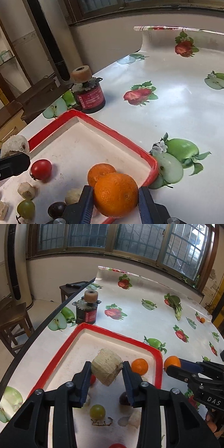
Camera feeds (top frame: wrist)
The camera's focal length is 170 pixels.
Prompt: How far into the scene is the corn chunk seen at (15, 146), counting from the camera? Tell me briefly.
Response: Maybe 6.0 in.

Prompt: please estimate depth for the green grape seen at (26, 209)
Tell me briefly.
Response: Looks like 6.8 in.

Prompt: The dark grape seen at (56, 209) is how far from the camera? Tell me briefly.
Response: It's 6.4 in away.

Prompt: quick q: the red tomato seen at (41, 169) under 5.5 in from the cam? Reply YES or NO.
Response: NO

Prompt: How much distance separates the camera from point (10, 194)? Tell me briefly.
Response: I'd estimate 8.7 in.

